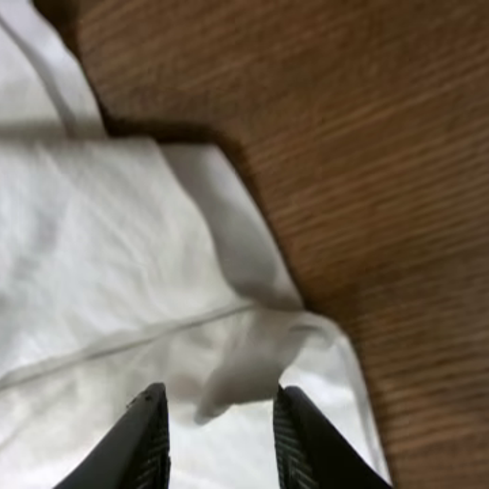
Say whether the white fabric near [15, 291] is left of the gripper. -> Yes
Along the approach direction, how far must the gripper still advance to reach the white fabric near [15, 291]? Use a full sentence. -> The fingertips would draw even with the white fabric near [15, 291] after a forward move of 0.047 meters.
